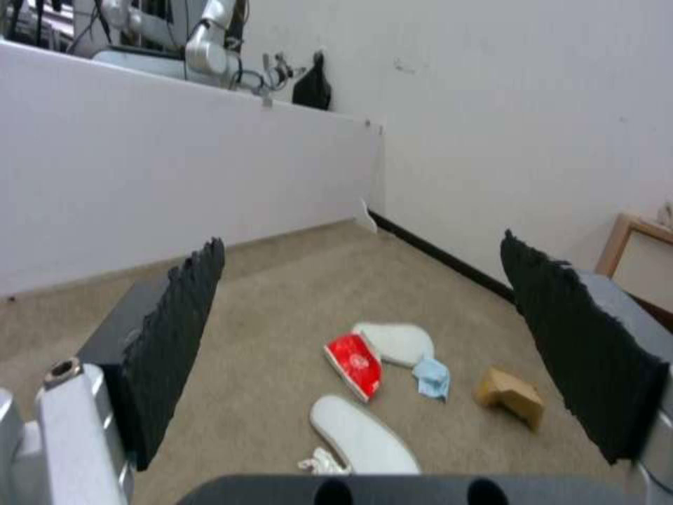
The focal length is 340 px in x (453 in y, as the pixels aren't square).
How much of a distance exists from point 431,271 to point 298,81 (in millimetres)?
1208

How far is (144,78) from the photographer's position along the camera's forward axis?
840 millimetres

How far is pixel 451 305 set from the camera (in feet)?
4.49

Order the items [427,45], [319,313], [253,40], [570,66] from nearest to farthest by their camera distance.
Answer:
[319,313] < [570,66] < [427,45] < [253,40]

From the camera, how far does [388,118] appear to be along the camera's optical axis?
184.6 centimetres

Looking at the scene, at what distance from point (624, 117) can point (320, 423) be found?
1425 mm

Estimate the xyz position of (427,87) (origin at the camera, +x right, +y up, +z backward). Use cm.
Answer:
(44.1, 62.3, -171.2)

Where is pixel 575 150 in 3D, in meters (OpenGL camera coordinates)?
(0.965, 0.312, -1.387)

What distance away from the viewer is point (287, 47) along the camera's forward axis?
219.4 centimetres

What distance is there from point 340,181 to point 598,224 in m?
1.09

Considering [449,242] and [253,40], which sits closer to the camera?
[449,242]

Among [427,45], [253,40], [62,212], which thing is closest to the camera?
[62,212]

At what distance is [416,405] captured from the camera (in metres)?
0.86

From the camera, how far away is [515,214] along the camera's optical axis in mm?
1532

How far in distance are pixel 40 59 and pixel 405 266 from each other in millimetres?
1315

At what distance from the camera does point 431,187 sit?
173.9cm

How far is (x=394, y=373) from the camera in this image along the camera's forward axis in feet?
3.06

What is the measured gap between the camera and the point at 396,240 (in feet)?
5.97

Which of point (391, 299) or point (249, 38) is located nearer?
point (391, 299)

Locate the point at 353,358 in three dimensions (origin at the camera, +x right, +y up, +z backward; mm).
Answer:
(37, -204, -872)

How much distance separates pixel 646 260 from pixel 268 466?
3.938 ft

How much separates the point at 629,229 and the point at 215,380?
126.1 cm
